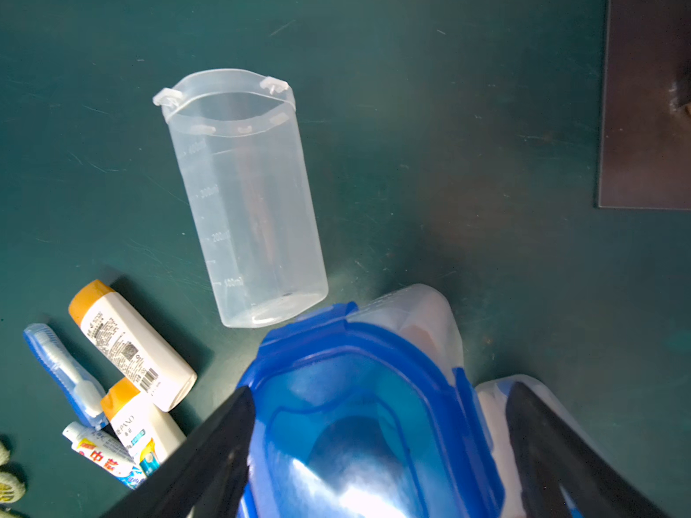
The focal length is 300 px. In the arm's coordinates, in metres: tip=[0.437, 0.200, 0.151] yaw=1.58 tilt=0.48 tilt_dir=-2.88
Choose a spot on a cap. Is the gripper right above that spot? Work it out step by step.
Cap: pixel (96, 289)
Spot straight below the gripper: (399, 307)
Gap right in the picture ≈ -0.251 m
Gap up in the picture ≈ 0.008 m
Picture right, in the arm's axes = (cos(yaw), sin(yaw)) = (cos(1.58), sin(1.58)) = (-0.009, 1.000)
Picture up, in the arm's axes = (-sin(yaw), cos(yaw)) = (-1.000, -0.009)
Move = gap right × picture right + gap up × picture up = -0.251 × (-0.009, 1.000) + 0.008 × (-1.000, -0.009) = (-0.006, -0.251) m
New position = tip + move = (0.437, 0.200) + (-0.006, -0.251) = (0.431, -0.051) m
Distance to move = √((-0.006)² + (-0.251)²) = 0.251 m
Lined up (within 0.02 m)? 0.251 ≥ 0.02, so no
